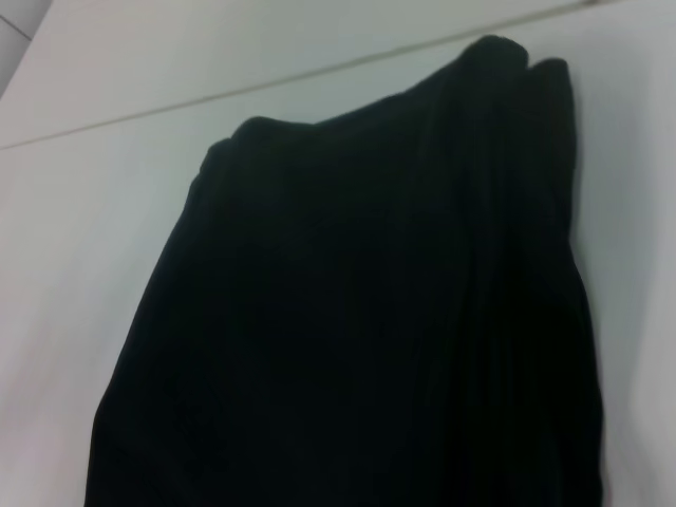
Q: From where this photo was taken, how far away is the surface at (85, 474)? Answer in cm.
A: 38.3 centimetres.
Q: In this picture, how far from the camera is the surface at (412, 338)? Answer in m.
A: 0.280 metres.
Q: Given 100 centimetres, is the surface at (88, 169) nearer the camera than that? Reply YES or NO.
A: YES.
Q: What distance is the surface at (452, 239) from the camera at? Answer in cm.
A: 28.6 centimetres.
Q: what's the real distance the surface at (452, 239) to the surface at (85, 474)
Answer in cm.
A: 26.3 centimetres.
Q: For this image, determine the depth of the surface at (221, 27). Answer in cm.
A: 54.2 centimetres.
